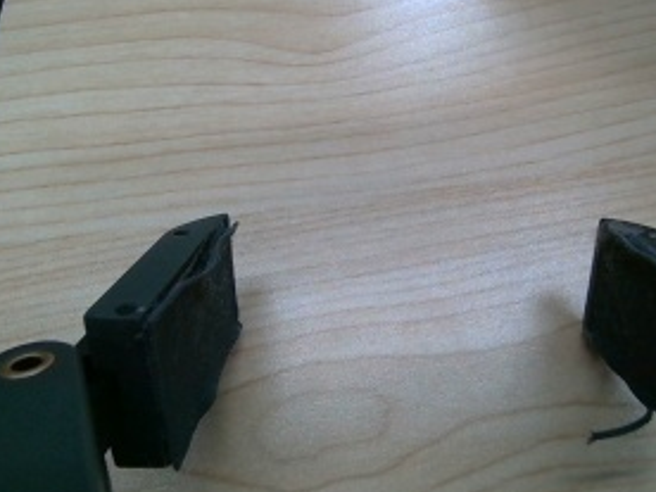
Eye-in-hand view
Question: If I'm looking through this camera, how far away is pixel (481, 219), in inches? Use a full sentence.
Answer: The depth of pixel (481, 219) is 4.4 in.

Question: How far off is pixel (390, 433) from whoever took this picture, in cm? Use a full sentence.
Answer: Measured from the camera, pixel (390, 433) is 9.2 cm away.

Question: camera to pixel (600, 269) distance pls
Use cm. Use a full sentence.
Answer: Pixel (600, 269) lies at roughly 8.3 cm from the camera.

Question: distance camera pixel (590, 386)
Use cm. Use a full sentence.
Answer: Measured from the camera, pixel (590, 386) is 9.3 cm away.

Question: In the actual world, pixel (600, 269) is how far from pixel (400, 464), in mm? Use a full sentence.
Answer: Measured in 3D, the distance from pixel (600, 269) to pixel (400, 464) is 48 mm.

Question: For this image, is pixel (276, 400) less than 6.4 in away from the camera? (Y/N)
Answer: Y.

